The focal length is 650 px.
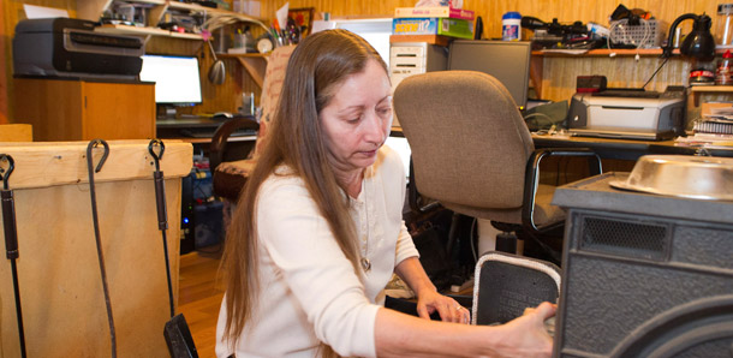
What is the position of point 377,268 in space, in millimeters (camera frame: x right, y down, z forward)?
(21, 168, 1218)

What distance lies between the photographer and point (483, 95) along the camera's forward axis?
2080 mm

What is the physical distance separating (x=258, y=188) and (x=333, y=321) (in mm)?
287

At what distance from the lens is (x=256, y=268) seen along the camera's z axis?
1085 mm

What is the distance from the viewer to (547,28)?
10.6 ft

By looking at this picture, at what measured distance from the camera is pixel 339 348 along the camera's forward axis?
2.71 feet

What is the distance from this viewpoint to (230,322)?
44.2 inches

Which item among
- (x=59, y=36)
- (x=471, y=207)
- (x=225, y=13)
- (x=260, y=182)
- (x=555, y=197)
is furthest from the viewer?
(x=225, y=13)

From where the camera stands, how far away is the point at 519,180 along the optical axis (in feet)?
7.06

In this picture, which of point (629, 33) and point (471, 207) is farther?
point (629, 33)

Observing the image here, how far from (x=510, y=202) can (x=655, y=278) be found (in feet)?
5.11

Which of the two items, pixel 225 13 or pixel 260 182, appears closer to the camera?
pixel 260 182

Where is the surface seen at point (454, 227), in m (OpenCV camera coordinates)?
(0.42, 0.23, 3.08)

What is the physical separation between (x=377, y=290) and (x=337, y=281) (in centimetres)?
35

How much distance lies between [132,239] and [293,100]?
571mm

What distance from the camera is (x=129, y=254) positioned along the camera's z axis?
135 centimetres

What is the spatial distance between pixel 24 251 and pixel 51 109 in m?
2.12

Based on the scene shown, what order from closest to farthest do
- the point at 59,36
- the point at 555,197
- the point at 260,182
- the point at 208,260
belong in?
the point at 555,197
the point at 260,182
the point at 59,36
the point at 208,260

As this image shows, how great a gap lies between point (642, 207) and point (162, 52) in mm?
4095

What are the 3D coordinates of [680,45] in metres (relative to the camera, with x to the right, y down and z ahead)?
(1.44, -0.62, 2.98)

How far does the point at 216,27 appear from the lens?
4.49 m

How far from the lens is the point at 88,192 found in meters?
1.26
